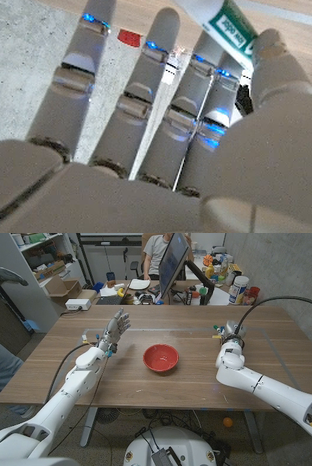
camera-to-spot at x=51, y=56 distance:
73.1 cm
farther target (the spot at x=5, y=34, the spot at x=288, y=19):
The spot at x=5, y=34
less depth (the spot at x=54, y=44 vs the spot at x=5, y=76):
The spot at x=5, y=76
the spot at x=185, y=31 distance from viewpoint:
42.1 cm
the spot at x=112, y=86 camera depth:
104.0 cm
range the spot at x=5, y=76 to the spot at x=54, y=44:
14.7 cm
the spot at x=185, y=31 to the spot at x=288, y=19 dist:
20.0 cm
